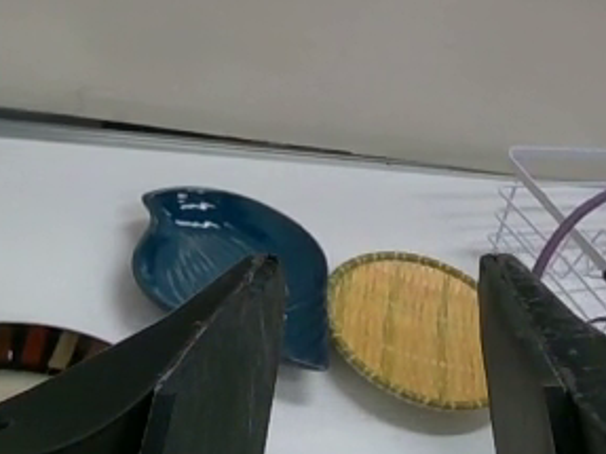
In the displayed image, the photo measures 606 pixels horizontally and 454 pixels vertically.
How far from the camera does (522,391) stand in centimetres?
9.3

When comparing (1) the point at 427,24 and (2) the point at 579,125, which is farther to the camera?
(2) the point at 579,125

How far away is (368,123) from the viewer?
91.7 centimetres

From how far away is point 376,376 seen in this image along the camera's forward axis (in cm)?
62.2

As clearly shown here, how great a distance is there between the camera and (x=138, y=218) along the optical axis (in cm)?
72.1

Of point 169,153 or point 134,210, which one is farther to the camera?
point 169,153

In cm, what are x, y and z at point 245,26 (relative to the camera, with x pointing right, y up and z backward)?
(-5.4, 19.5, -80.6)

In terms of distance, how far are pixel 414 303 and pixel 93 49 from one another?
37.6 centimetres

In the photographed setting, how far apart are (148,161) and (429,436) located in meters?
0.369

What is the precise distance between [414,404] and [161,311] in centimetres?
20.1

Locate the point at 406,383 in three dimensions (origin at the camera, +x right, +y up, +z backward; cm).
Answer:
(8.0, -11.9, -63.6)

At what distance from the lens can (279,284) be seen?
15.6 cm

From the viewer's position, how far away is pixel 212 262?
2.214ft

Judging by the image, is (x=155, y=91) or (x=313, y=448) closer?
(x=313, y=448)

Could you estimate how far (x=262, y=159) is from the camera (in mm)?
850

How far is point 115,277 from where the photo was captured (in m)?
0.656

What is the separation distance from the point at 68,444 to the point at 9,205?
0.662m

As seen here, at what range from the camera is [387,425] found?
60.8 cm

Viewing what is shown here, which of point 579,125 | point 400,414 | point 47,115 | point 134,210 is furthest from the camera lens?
point 579,125

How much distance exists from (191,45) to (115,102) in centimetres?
9.3

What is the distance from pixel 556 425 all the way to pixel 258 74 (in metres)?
0.791

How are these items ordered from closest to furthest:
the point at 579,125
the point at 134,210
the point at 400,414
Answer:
the point at 400,414 < the point at 134,210 < the point at 579,125

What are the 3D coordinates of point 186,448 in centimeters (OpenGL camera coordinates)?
(-1.2, -2.3, -9.1)
